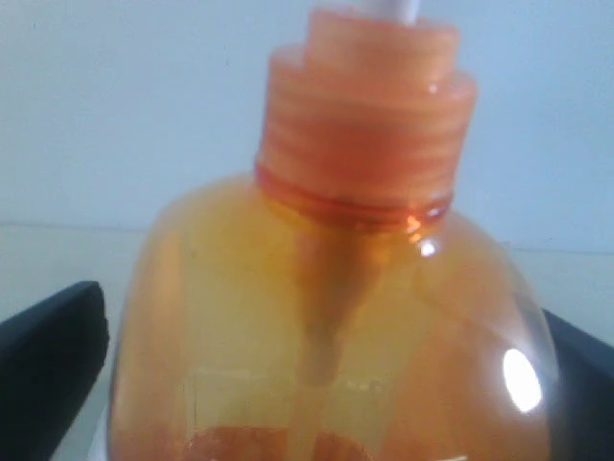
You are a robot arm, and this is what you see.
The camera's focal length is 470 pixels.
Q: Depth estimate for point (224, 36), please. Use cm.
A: 41.4 cm, roughly.
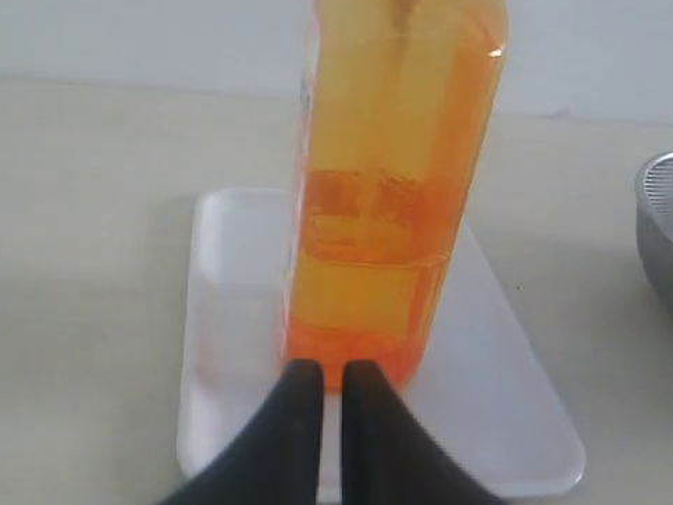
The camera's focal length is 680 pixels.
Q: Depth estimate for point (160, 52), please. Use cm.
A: 64.9 cm, roughly.
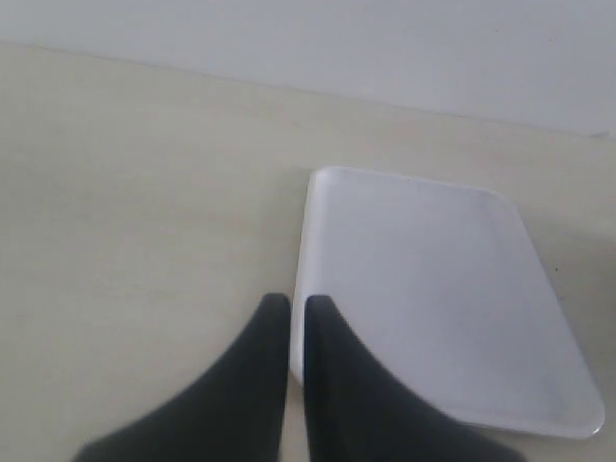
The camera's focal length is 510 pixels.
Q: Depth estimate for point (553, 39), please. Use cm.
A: 60.8 cm, roughly.
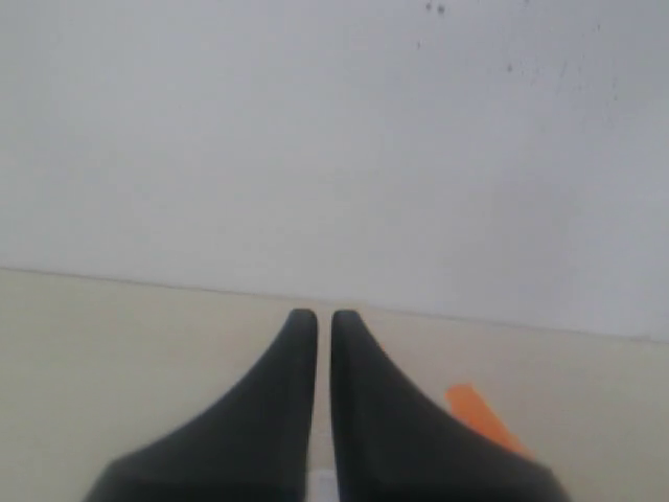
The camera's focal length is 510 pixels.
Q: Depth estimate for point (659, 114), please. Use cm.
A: 42.1 cm, roughly.
